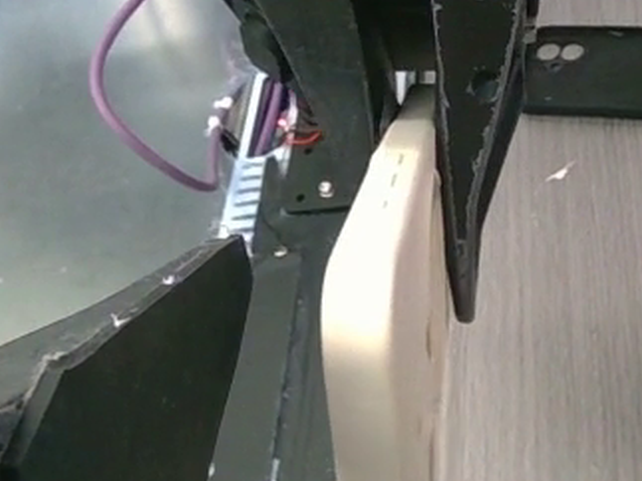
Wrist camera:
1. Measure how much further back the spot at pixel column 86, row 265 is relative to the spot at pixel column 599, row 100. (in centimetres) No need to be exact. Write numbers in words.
ten centimetres
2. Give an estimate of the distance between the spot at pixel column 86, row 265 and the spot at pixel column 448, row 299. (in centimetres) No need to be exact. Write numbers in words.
forty-six centimetres
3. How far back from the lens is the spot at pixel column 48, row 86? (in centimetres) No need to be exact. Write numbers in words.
seventy-nine centimetres
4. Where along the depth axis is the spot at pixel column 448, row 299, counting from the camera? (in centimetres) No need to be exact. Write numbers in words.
twenty-four centimetres
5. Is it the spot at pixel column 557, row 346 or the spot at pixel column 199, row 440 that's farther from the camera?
the spot at pixel column 557, row 346
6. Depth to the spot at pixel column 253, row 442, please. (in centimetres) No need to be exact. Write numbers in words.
fifty-three centimetres
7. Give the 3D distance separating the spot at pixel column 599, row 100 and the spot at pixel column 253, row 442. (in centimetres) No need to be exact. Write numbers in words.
thirty-one centimetres
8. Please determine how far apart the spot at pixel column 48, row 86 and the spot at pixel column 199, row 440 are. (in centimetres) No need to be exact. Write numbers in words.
seventy-one centimetres
